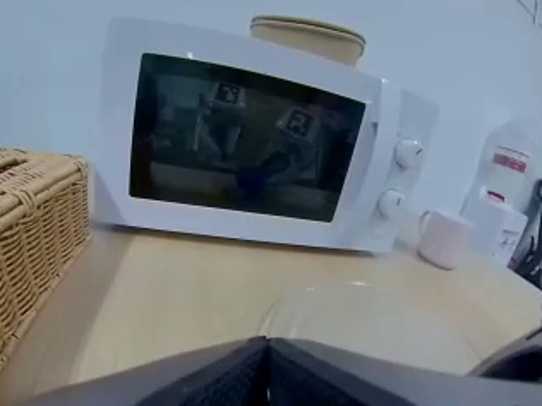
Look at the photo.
Side to side, the width of the microwave near (234, 137) is about 24.3 cm.
The 3D distance between the microwave near (234, 137) and the white mug near (443, 232) comes to 39.9 cm.
The microwave near (234, 137) is at a depth of 29.8 cm.
